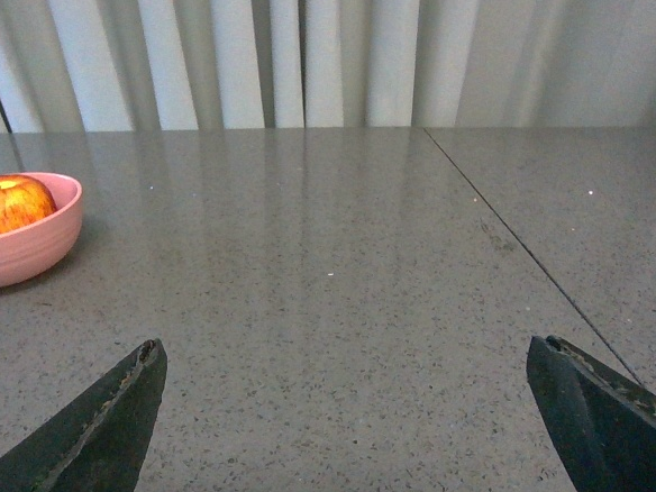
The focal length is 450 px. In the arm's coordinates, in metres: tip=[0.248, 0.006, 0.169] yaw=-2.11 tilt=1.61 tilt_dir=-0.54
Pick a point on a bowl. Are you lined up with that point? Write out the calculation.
Bowl: pixel (5, 254)
Spot straight below the gripper: below the image
Error right in the image ≈ -0.204 m
Error up in the image ≈ 0.177 m
Image right, in the arm's axes = (cos(yaw), sin(yaw)) = (cos(-2.11), sin(-2.11)) = (-0.513, -0.858)
Image up, in the arm's axes = (-sin(yaw), cos(yaw)) = (0.858, -0.513)
Move = error right × image right + error up × image up = -0.204 × (-0.513, -0.858) + 0.177 × (0.858, -0.513) = (0.257, 0.084) m
Target = tip + move = (0.248, 0.006) + (0.257, 0.084) = (0.505, 0.090) m
Distance to move = √(0.257² + 0.084²) = 0.270 m
Lined up (within 0.02 m)? 0.270 ≥ 0.02, so no
